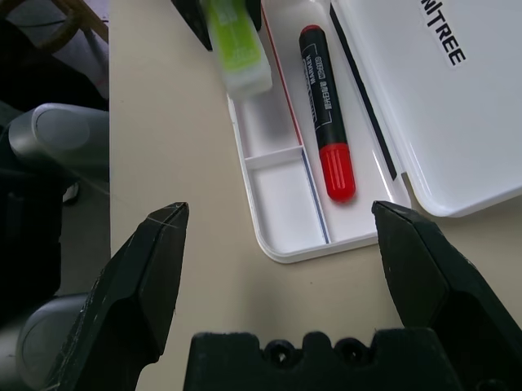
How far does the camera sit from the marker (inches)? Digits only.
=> 7.7
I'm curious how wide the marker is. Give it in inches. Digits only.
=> 0.6
